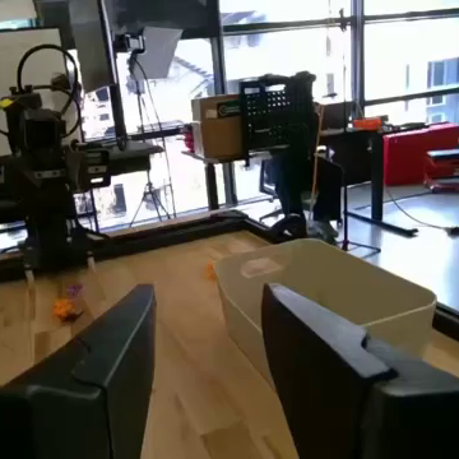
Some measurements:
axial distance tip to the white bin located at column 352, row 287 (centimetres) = 29.3
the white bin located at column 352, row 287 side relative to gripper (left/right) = right
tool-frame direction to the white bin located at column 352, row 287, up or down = down
